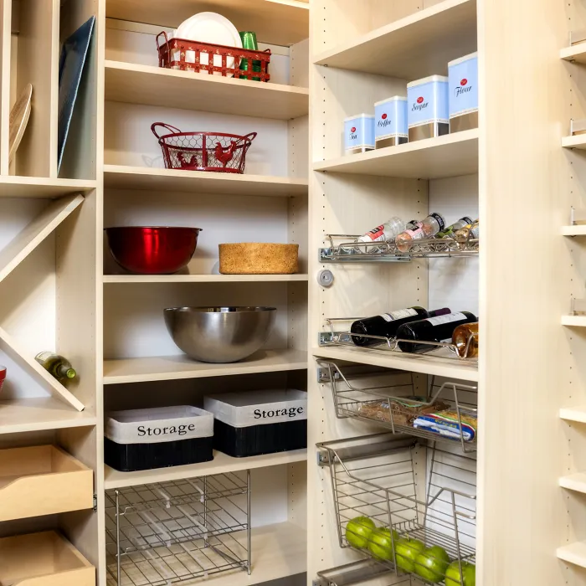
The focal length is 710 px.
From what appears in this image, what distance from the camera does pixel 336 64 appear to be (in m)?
1.94

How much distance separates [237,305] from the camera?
2355 millimetres

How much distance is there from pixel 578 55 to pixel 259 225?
1.17m

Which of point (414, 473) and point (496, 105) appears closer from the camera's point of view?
point (496, 105)

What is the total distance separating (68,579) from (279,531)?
2.71ft

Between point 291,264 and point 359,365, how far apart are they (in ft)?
1.17

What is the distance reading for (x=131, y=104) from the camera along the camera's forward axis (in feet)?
7.19

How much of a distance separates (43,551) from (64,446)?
0.94 feet

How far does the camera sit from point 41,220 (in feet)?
6.38

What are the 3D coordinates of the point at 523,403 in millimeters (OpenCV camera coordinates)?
(477, 229, 1473)

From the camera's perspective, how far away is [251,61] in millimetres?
2041

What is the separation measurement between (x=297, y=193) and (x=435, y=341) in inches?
31.6

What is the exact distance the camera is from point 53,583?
68.3 inches

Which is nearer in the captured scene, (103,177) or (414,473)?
(103,177)

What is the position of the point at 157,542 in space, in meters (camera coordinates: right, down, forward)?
(-0.43, 0.79, 2.26)

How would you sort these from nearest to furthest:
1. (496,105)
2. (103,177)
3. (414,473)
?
(496,105)
(103,177)
(414,473)

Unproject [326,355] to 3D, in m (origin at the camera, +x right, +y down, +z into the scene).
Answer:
(0.09, 0.17, 1.90)

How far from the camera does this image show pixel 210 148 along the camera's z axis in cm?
197

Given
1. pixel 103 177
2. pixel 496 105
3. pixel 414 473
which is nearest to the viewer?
pixel 496 105

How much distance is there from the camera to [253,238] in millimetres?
2396

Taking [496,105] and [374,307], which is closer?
[496,105]

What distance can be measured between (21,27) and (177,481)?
1449mm

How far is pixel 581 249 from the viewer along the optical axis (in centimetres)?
161
